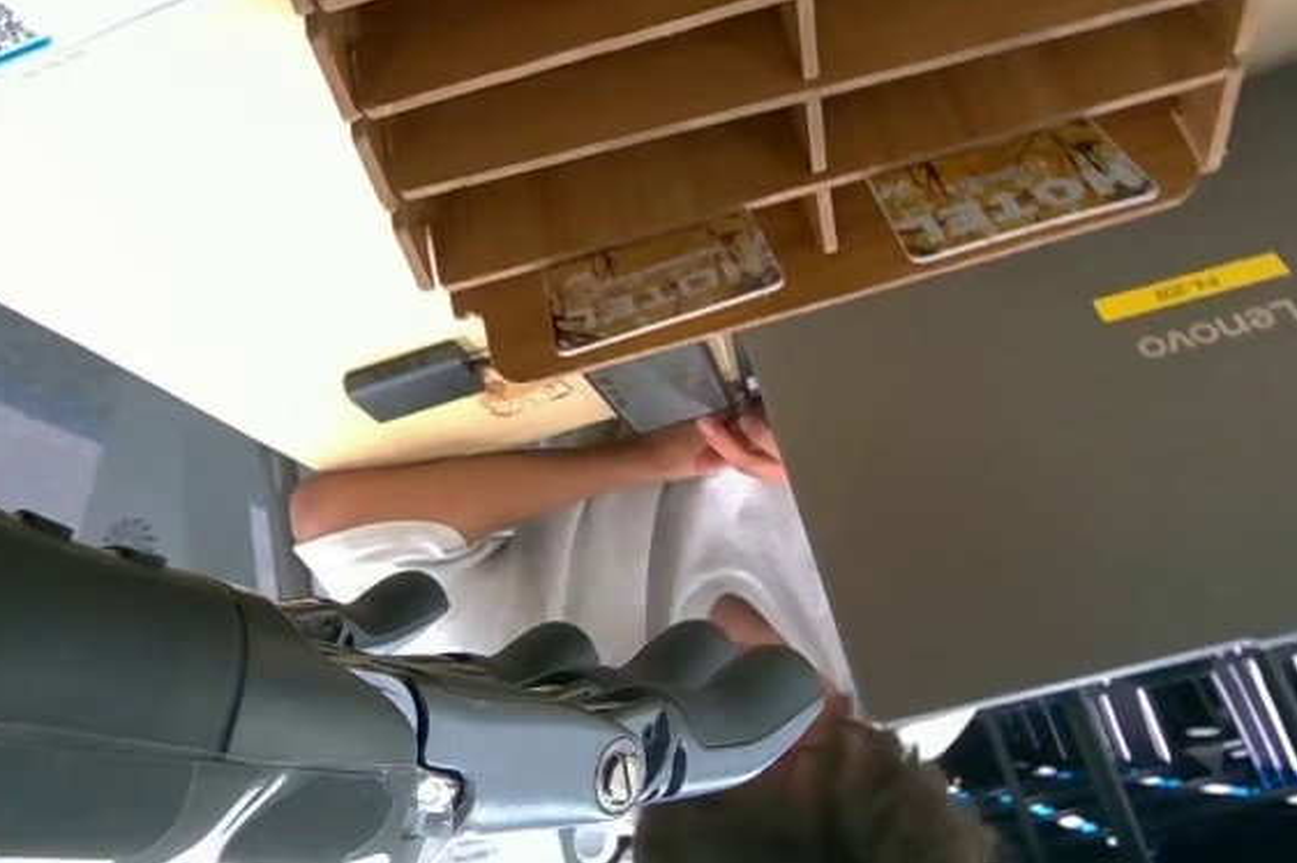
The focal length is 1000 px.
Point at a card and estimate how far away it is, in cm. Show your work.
Location: (984, 197)
Endpoints: (892, 222), (1128, 155)
Size in pixels = √((1128 - 892)² + (222 - 155)²) = 245 px
Actual size ≈ 5.3 cm
Distance from the camera = focal length · actual size / size in pixels = 1000 · 5.3 / 245 = 21.6 cm
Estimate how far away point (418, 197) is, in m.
0.234
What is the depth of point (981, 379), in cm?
40.0
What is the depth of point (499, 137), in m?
0.234
